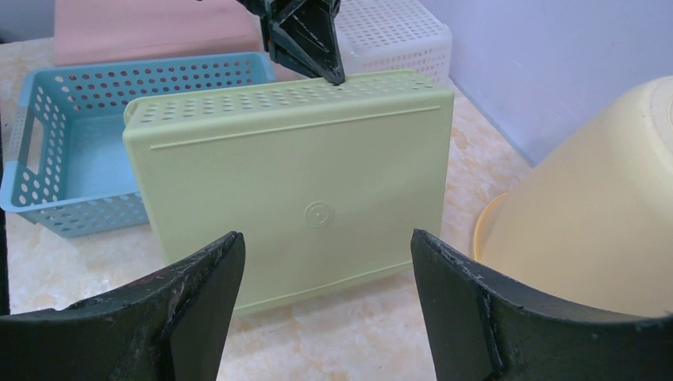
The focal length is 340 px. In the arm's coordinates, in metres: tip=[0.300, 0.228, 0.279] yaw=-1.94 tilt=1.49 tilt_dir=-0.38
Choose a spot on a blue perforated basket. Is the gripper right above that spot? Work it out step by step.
Blue perforated basket: pixel (68, 188)
Spot straight below the gripper: (292, 354)
Error right in the image ≈ -0.294 m
Error up in the image ≈ 0.182 m
Image right, in the arm's axes = (cos(yaw), sin(yaw)) = (cos(-1.94), sin(-1.94)) = (-0.361, -0.933)
Image up, in the arm's axes = (-sin(yaw), cos(yaw)) = (0.933, -0.361)
Move = error right × image right + error up × image up = -0.294 × (-0.361, -0.933) + 0.182 × (0.933, -0.361) = (0.276, 0.209) m
Goal = tip + move = (0.300, 0.228) + (0.276, 0.209) = (0.576, 0.437) m
Length of the move = √(0.276² + 0.209²) = 0.346 m
Lined up (within 0.02 m)? 0.346 ≥ 0.02, so no
